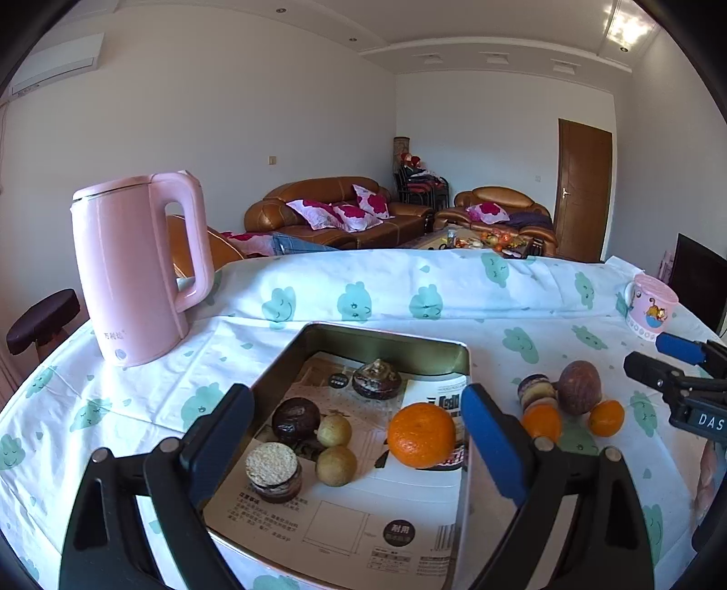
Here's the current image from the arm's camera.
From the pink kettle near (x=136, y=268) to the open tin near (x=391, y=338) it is 28 cm.
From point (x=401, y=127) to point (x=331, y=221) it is 293 cm.
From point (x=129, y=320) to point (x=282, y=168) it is 265 cm.
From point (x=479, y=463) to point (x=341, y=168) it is 347 cm.
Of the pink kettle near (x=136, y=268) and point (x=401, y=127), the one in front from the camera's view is the pink kettle near (x=136, y=268).
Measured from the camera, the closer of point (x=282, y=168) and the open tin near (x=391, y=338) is the open tin near (x=391, y=338).
